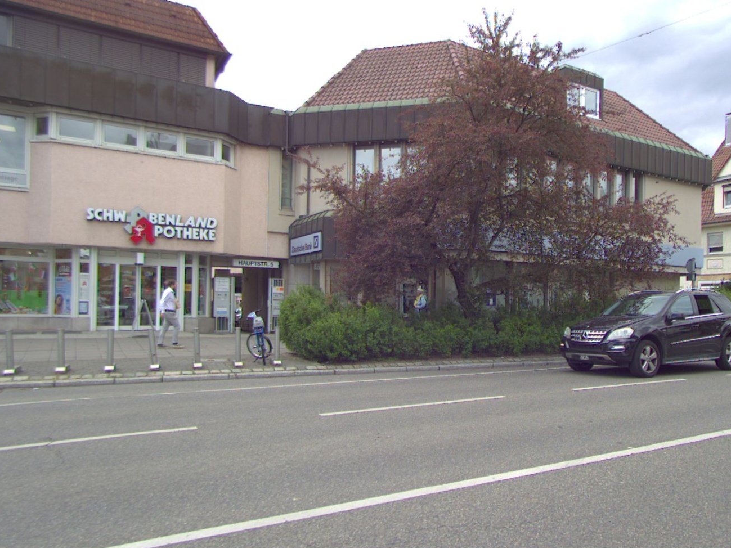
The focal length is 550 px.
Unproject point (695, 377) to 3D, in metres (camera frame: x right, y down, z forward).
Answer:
(5.97, 1.80, 9.59)

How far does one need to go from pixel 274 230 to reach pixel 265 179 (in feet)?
6.30

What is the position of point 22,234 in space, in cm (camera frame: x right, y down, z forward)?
(-1057, -115, 1790)

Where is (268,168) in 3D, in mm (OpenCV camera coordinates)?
(-3677, -3856, 21631)

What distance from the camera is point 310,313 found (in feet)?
42.0

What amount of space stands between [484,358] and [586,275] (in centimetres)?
493

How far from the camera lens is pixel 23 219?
58.8ft

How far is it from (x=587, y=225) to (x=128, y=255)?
15000 millimetres

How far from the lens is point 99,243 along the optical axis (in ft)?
61.8

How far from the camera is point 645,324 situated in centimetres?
1099

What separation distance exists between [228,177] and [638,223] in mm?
13836

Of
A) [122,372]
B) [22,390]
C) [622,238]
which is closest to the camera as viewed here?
[22,390]

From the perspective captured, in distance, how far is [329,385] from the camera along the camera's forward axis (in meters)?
9.24

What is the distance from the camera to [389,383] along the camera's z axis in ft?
30.2

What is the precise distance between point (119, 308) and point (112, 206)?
5545 millimetres

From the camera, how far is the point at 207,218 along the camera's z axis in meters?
19.7

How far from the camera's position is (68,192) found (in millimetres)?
17972

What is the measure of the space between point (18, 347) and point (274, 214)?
1020cm

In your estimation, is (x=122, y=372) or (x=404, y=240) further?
(x=404, y=240)

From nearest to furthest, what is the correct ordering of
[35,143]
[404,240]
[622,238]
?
1. [404,240]
2. [622,238]
3. [35,143]

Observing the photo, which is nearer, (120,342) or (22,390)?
(22,390)

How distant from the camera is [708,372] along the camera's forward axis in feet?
34.3

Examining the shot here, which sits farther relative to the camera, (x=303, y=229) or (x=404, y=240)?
(x=303, y=229)
